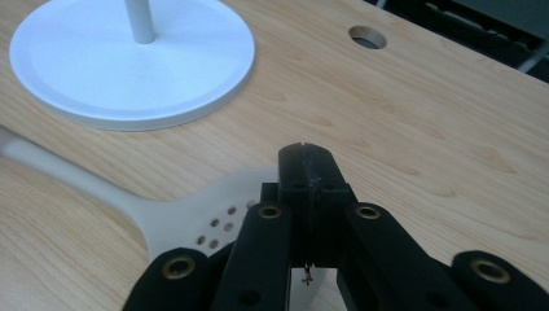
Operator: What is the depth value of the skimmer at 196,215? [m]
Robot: The depth is 0.182 m.
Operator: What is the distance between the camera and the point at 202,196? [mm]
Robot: 193 mm.
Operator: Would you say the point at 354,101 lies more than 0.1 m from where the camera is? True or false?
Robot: True.
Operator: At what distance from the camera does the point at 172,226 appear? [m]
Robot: Close to 0.176 m.
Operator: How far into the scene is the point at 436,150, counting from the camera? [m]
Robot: It's roughly 0.258 m from the lens.
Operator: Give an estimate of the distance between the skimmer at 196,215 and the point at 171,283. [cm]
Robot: It comes to 13.3 cm.
